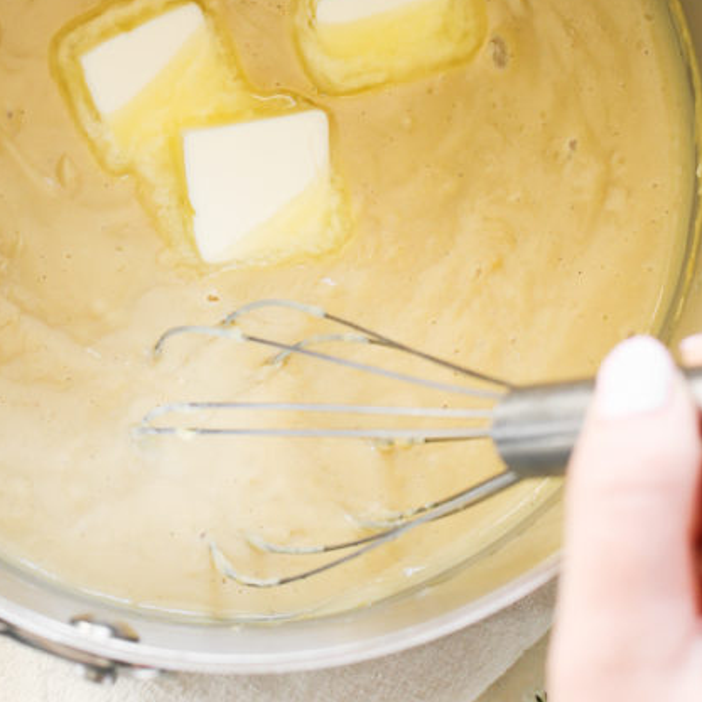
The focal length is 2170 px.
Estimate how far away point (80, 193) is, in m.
0.466
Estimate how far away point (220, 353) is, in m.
0.461
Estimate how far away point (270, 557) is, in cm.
45.4
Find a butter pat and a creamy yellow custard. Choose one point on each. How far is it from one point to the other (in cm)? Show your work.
Butter pat: pixel (385, 19), depth ≈ 46.6 cm
Creamy yellow custard: pixel (145, 145), depth ≈ 46.8 cm
Gap across the image ≈ 5.9 cm
Depth gap = 46.8 - 46.6 = 0.2 cm
Straight-line distance = √(gap across the image² + depth gap²) = √(5.9² + 0.2²) = 5.9 cm
